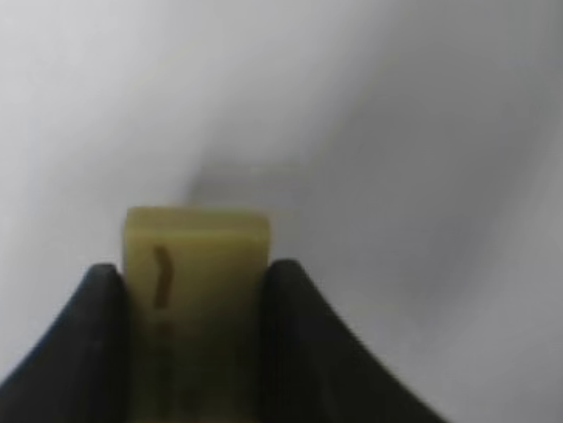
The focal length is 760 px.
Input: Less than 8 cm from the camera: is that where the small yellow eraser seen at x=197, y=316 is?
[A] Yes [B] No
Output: B
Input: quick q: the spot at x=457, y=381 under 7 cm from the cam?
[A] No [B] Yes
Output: A
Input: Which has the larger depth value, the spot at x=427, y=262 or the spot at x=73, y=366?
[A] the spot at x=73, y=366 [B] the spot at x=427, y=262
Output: B
